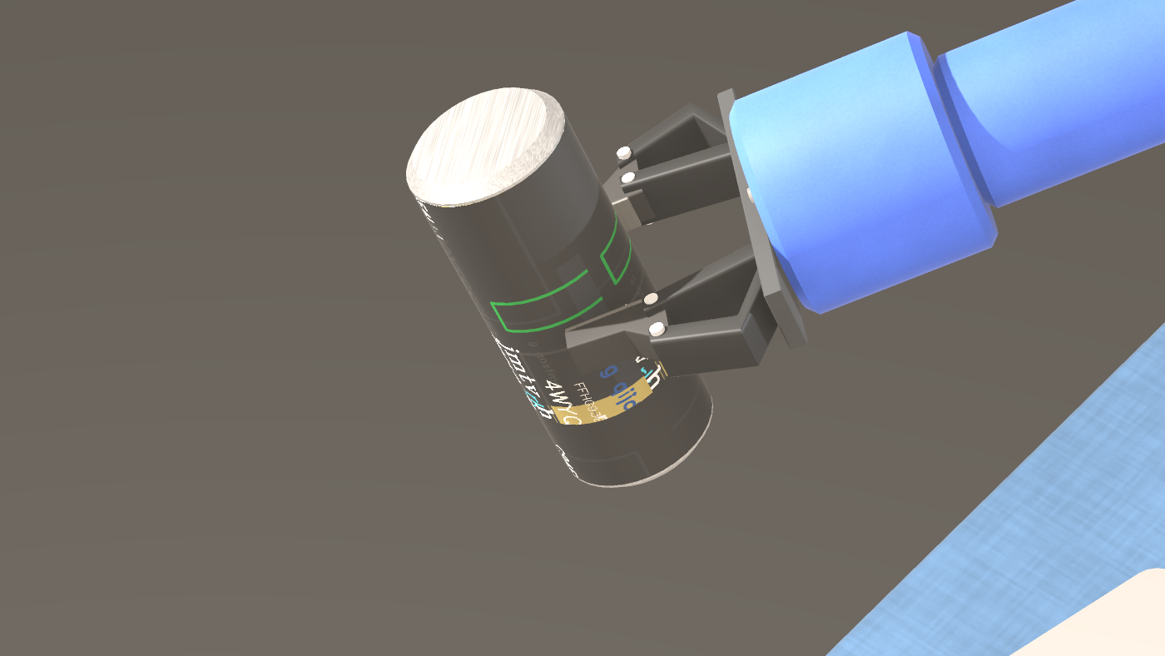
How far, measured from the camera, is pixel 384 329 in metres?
2.365

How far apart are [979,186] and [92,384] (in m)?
1.407

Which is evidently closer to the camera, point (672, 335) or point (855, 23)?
point (672, 335)

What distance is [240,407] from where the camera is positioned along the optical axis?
2.316 metres

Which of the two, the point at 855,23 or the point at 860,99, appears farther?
the point at 855,23

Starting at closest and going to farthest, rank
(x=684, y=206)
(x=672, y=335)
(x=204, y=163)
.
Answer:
(x=672, y=335), (x=684, y=206), (x=204, y=163)

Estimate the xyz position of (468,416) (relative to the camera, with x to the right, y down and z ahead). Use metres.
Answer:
(-0.080, 0.062, 2.304)

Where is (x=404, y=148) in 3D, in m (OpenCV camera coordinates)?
(-0.135, -0.136, 2.495)

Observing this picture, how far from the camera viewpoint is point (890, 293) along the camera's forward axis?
237.6 cm

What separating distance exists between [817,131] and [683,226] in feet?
4.684

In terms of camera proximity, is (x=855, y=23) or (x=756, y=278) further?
(x=855, y=23)

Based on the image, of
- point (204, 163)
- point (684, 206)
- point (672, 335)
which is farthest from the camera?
point (204, 163)

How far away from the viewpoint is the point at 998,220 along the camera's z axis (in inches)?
95.47

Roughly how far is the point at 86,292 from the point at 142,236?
0.068 meters

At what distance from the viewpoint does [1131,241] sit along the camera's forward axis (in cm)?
240.6

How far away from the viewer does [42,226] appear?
2.447 meters

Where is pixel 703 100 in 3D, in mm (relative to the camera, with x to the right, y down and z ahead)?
(93, -175, 2524)

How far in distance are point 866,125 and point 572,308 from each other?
10.8 cm

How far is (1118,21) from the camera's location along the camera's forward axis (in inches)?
39.23

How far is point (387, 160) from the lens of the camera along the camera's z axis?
248.7cm

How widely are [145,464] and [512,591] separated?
0.283 m

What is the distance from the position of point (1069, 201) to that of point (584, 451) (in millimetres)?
1428

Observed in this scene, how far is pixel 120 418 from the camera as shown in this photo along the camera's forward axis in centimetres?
231.1
